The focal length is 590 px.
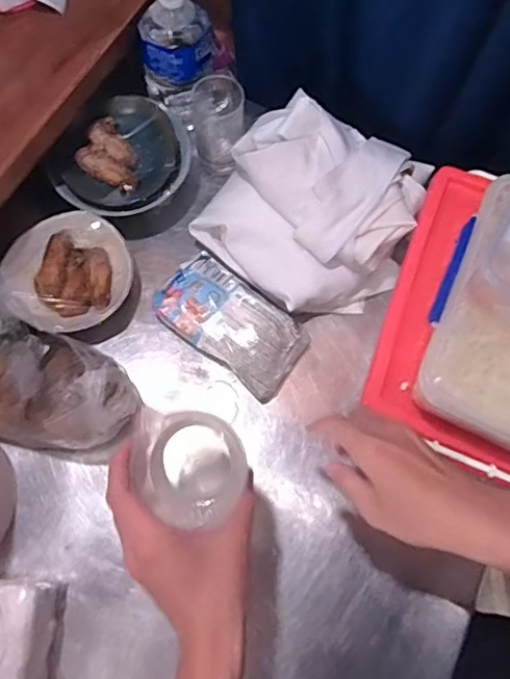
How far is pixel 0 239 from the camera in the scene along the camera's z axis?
0.676 metres

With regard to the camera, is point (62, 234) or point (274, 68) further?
point (274, 68)

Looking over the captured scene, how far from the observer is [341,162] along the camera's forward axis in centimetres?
65.0

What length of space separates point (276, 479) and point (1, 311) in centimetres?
35.7

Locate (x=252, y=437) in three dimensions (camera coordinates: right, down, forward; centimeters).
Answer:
(-0.2, 10.8, 70.6)

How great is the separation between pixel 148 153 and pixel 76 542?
452 mm

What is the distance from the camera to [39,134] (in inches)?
24.57

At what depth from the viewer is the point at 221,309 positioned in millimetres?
699

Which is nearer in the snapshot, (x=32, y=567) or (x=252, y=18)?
(x=32, y=567)

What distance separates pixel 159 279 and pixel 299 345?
199 millimetres

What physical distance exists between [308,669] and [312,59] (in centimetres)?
76.6

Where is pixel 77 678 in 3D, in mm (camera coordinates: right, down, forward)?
(-172, 323, 630)

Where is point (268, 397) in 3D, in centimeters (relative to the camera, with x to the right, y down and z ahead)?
(1.5, 6.1, 69.0)

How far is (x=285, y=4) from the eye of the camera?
2.538 ft

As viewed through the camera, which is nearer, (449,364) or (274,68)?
(449,364)

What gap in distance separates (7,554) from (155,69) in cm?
58.1

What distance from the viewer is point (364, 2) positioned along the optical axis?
743 mm

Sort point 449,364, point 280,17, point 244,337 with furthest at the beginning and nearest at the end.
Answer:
point 280,17
point 244,337
point 449,364

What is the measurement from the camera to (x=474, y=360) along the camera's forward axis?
54.7 centimetres

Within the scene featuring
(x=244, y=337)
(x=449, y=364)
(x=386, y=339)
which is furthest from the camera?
(x=244, y=337)

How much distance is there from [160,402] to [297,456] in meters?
0.170

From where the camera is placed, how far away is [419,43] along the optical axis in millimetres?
755

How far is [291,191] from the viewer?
67.1cm
